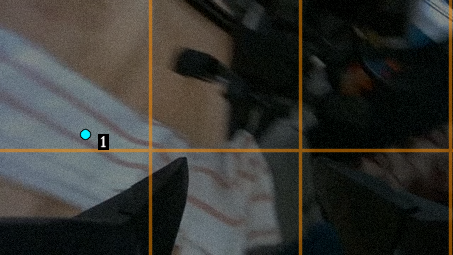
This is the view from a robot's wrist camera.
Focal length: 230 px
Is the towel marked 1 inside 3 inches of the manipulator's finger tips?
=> no
